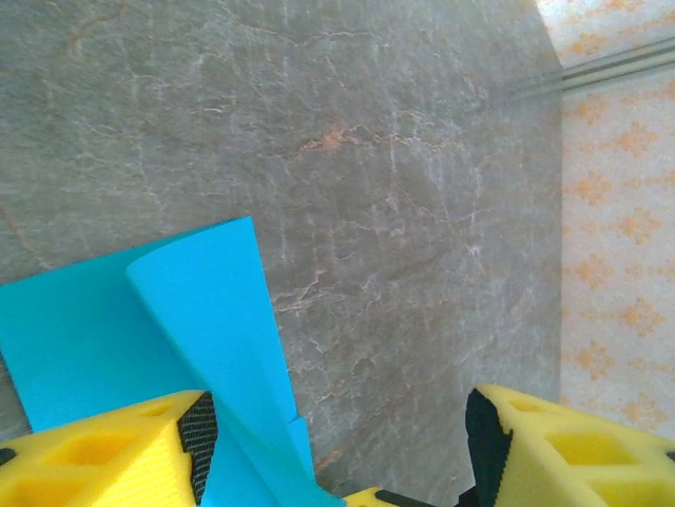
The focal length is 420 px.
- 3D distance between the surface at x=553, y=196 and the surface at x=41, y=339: 0.655 meters
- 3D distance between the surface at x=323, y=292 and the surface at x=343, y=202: 0.052 meters
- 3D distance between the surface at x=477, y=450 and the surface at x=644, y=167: 0.756 meters
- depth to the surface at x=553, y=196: 0.615 meters
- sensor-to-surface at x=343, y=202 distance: 0.231 meters
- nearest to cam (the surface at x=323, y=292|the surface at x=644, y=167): the surface at x=323, y=292
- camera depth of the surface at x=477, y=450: 0.087 meters
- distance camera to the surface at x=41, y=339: 0.121 meters
